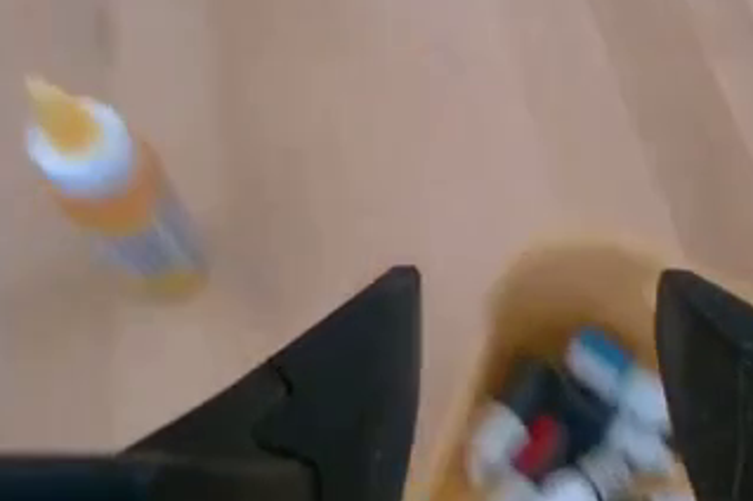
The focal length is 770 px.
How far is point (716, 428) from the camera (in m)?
0.086
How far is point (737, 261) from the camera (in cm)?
33.2
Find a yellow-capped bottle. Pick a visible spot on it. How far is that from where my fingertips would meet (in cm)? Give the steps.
Where the fingertips would meet: at (539, 318), depth ≈ 10.9 cm
Yellow-capped bottle: at (97, 164), depth ≈ 23.2 cm
Forward = object depth - fingertip depth = 23.2 - 10.9 = 12.3 cm
Right of the fingertips ≈ -12.3 cm
Down from the fingertips ≈ -2.6 cm
Straight-line distance = sqrt(forward^2 + right^2 + down^2) = sqrt(12.3^2 + (-12.3)^2 + (-2.6)^2) = 17.6 cm
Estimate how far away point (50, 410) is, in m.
0.280
